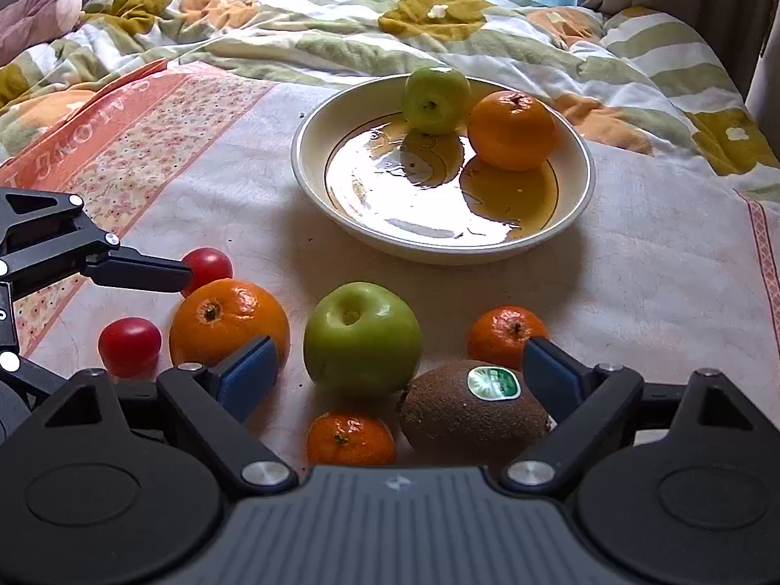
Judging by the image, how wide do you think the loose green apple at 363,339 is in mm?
49 millimeters
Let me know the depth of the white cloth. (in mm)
241 millimeters
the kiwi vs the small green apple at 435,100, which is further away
The small green apple
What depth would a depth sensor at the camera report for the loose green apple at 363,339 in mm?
176 millimeters
